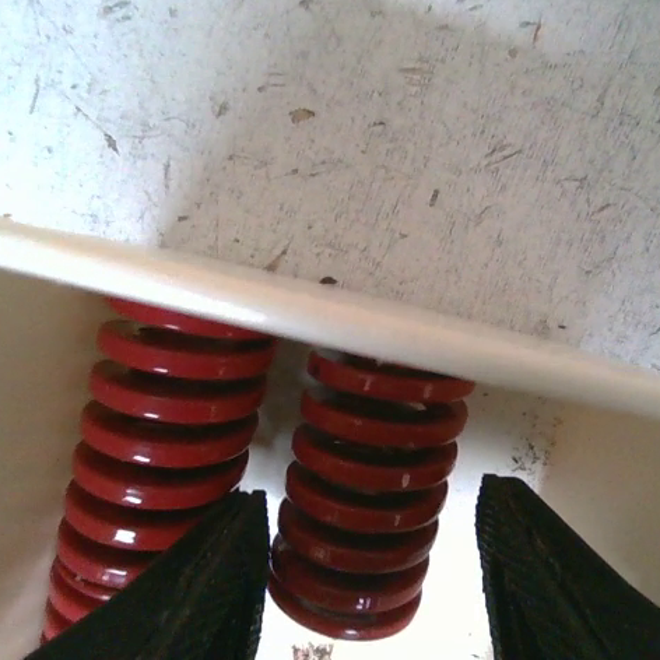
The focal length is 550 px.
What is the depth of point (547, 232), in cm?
11.0
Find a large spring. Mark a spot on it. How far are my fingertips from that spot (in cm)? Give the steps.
Where the fingertips would meet: pixel (363, 509), depth ≈ 9.6 cm
Large spring: pixel (367, 485), depth ≈ 8.8 cm
Forward = object depth - fingertip depth = 8.8 - 9.6 = -0.8 cm
Right of the fingertips ≈ 0.1 cm
Down from the fingertips ≈ -0.6 cm
Straight-line distance = sqrt(forward^2 + right^2 + down^2) = sqrt((-0.8)^2 + 0.1^2 + (-0.6)^2) = 1.0 cm
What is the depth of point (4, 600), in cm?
11.6
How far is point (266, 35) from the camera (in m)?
0.100
